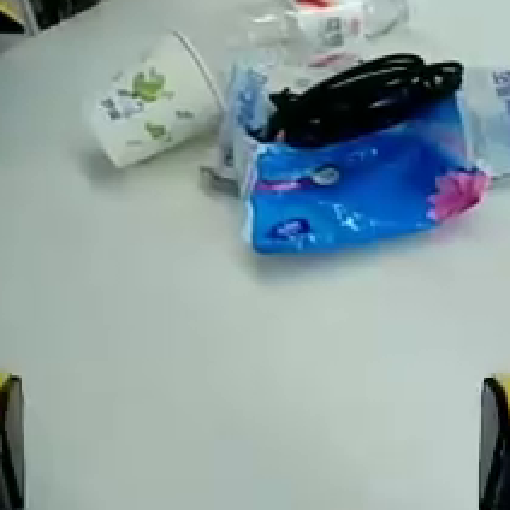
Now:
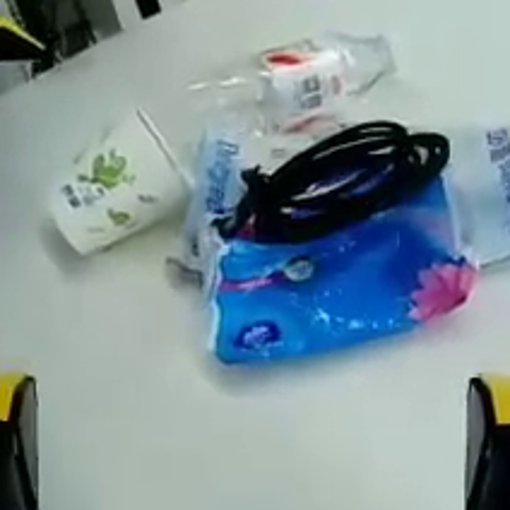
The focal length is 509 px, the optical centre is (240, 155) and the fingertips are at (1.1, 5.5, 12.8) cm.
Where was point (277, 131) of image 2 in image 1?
[302, 65]
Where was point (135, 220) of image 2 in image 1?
[171, 135]
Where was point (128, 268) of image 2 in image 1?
[163, 178]
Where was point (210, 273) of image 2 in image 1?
[246, 172]
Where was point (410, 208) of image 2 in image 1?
[426, 122]
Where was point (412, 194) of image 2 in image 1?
[429, 110]
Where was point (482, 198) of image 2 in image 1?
[490, 123]
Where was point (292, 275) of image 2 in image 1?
[319, 180]
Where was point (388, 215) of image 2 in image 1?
[407, 127]
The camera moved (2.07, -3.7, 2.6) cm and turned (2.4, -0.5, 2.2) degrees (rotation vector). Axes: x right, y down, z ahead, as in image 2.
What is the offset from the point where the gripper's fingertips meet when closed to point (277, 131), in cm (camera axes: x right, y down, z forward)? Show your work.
Match in image 1: (302, 65)
Lens distortion: small
Without the rotation = (302, 65) rotated by (-2.4, 0.5, -2.2) degrees = (303, 84)
Parallax in y = 84 - 131 = -47 px
Pixels from centre = 84 - 155 = -71 px
Depth = (focal length * move down - pixels from centre * move ahead) / parallax = (509 * (-3.7) - (-71) * 2.6) / (-47) = (-1883.3 - (-184.6)) / (-47) = -1698.7 / (-47) = 36.1 cm
Right of the camera = (x - centre x) * depth / focal length = (277 - 240) * 36.1 / 509 = 2.6 cm
Down from the camera = (y - centre y) * depth / focal length = (131 - 155) * 36.1 / 509 = -1.7 cm
From the fingertips = (right, down, depth) - fingertips = (2.6, -1.7, 36.1) - (1.1, 5.5, 12.8) = (1.5, -7.2, 23.3) cm
Between the fingers? no
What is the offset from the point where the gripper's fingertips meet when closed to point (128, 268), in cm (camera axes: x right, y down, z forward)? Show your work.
Match in image 1: (163, 178)
Lens distortion: small
Without the rotation = (163, 178) rotated by (-2.4, 0.5, -2.2) degrees = (169, 202)
Parallax in y = 202 - 268 = -66 px
Pixels from centre = 202 - 155 = 47 px
Depth = (focal length * move down - pixels from centre * move ahead) / parallax = (509 * (-3.7) - 47 * 2.6) / (-66) = (-1883.3 - 122.2) / (-66) = -2005.5 / (-66) = 30.4 cm
Right of the camera ~ -6.9 cm
Down from the camera ~ 6.9 cm
From the fingertips = (right, down, depth) - fingertips = (-6.9, 6.9, 30.4) - (1.1, 5.5, 12.8) = (-8.0, 1.4, 17.6) cm
Between the fingers? no
